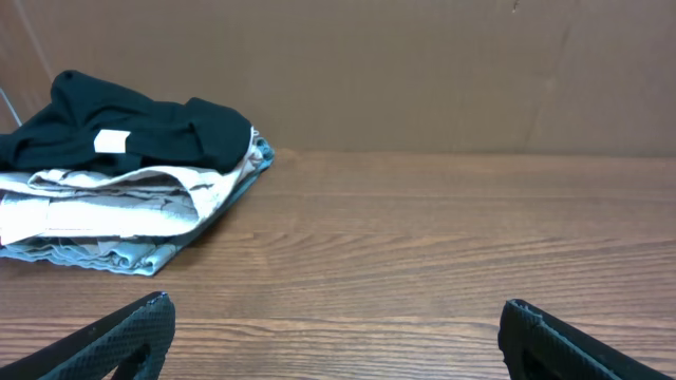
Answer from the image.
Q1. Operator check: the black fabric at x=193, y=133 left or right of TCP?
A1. left

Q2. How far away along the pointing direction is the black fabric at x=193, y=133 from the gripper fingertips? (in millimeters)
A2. 303 mm

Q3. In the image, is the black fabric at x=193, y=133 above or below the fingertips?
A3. above

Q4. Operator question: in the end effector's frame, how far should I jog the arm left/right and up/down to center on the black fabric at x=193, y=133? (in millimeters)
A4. left: 163 mm; down: 39 mm

